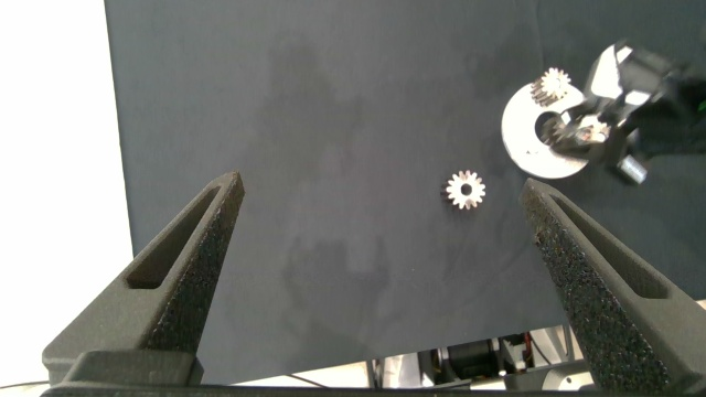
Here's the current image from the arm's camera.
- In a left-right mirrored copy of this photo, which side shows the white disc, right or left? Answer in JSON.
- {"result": "left"}
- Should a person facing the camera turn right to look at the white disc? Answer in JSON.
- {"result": "no"}
